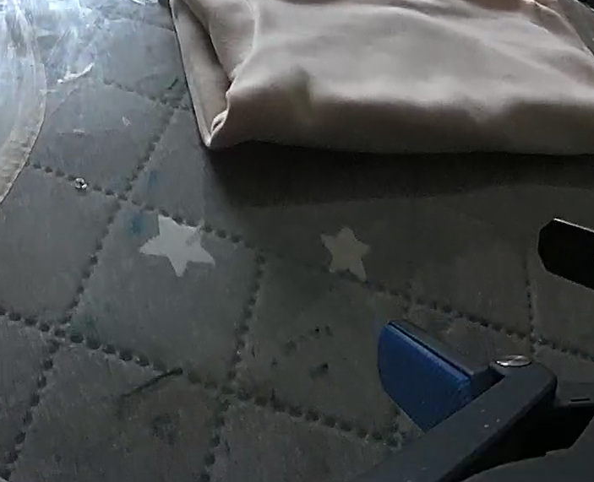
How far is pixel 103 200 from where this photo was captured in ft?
0.678

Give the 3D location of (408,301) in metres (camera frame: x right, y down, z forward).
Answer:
(0.039, 0.021, 0.216)

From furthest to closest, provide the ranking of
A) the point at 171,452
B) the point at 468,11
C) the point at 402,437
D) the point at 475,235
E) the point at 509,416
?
the point at 468,11 > the point at 475,235 > the point at 402,437 > the point at 171,452 > the point at 509,416

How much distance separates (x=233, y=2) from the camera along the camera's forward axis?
26.7 centimetres

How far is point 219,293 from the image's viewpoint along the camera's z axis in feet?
0.645

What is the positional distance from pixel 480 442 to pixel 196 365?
0.369 ft

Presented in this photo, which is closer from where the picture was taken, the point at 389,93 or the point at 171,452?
the point at 171,452

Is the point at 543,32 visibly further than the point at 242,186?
Yes

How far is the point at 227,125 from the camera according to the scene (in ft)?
0.716

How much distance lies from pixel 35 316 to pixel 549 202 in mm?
225

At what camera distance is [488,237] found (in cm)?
24.9

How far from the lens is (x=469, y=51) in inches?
11.80

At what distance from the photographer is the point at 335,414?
180mm

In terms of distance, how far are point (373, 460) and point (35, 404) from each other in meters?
0.095

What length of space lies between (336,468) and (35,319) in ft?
0.316

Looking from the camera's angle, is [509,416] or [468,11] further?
[468,11]

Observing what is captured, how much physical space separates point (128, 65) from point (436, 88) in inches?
5.36

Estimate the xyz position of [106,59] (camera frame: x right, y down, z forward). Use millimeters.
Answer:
(-82, -79, 256)

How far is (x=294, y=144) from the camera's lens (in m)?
0.253

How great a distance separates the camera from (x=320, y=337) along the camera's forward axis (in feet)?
0.645

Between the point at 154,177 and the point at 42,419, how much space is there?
10.0cm

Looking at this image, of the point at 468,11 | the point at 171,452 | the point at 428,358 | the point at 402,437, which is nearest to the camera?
the point at 428,358

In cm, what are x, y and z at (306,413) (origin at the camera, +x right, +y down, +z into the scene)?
(0.4, 5.0, 17.7)
